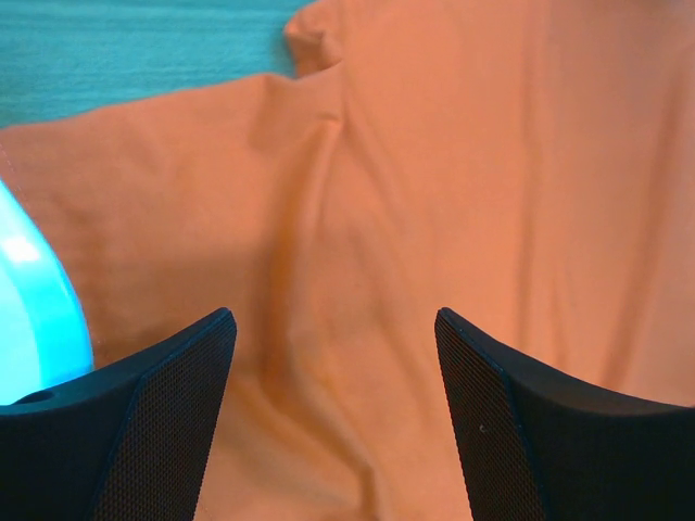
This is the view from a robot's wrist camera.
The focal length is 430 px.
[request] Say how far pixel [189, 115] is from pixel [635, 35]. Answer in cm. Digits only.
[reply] 33.5
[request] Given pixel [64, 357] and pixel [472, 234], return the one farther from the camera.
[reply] pixel [472, 234]
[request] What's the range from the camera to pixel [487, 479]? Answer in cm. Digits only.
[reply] 9.7
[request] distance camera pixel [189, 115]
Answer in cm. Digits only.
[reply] 19.5
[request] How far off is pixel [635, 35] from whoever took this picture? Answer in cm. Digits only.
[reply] 32.1
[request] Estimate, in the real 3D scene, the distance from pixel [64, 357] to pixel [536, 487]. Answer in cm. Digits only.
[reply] 10.6
